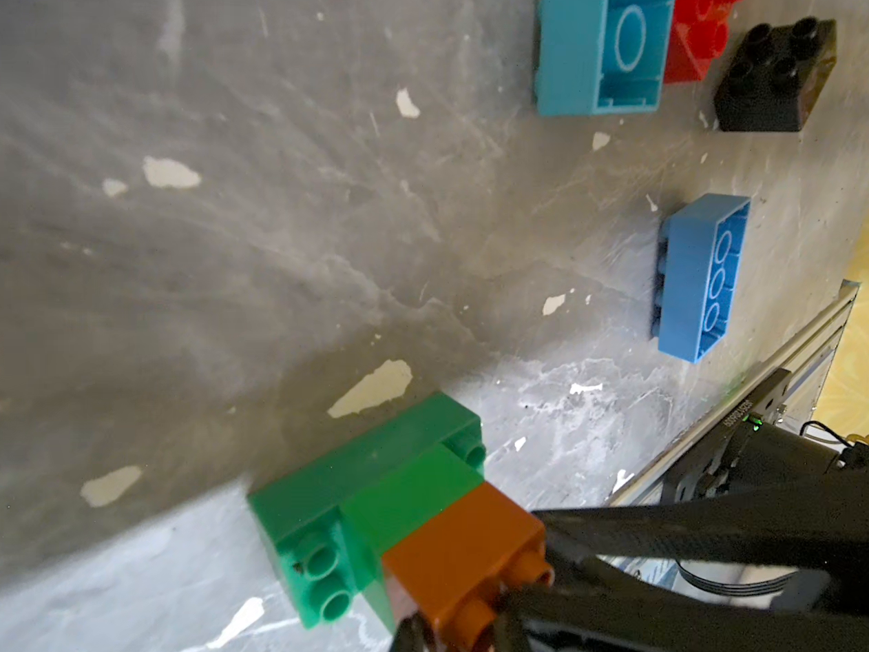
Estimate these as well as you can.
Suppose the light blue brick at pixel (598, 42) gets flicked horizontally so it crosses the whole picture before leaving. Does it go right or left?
Left
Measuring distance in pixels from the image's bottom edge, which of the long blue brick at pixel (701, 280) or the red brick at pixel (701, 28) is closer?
The long blue brick
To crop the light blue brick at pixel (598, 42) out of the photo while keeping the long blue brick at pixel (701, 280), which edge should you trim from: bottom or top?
Top
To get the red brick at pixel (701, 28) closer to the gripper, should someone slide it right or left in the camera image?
Left
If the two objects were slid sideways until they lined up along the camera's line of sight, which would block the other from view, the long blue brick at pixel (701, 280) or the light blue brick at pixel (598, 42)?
The light blue brick
